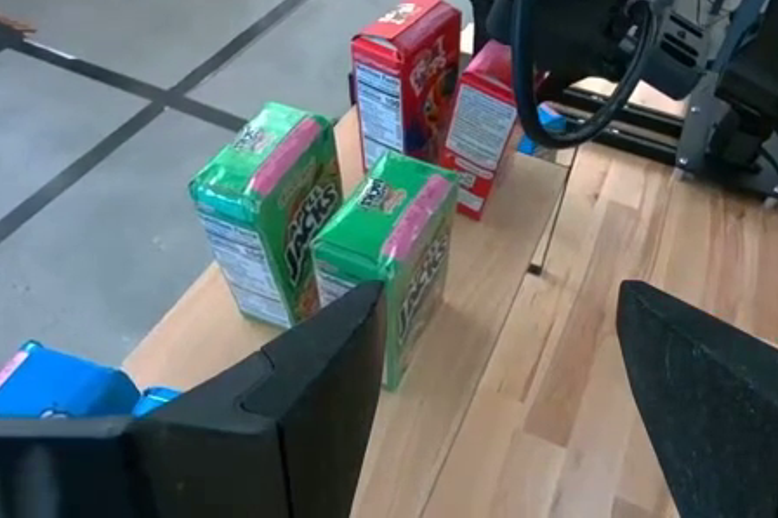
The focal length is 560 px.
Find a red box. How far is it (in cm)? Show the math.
Pixel: (483, 117)
Endpoints: (451, 123), (510, 136)
Apparent size = sqrt((510 - 451)^2 + (136 - 123)^2) = 60 px
Real size ≈ 3.8 cm
Distance from the camera = focal length * real size / apparent size = 560 * 3.8 / 60 = 35.5 cm
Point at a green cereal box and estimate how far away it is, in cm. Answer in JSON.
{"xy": [268, 188], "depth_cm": 26.9}
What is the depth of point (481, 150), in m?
0.365
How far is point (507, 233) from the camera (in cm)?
41.3
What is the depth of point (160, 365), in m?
0.331
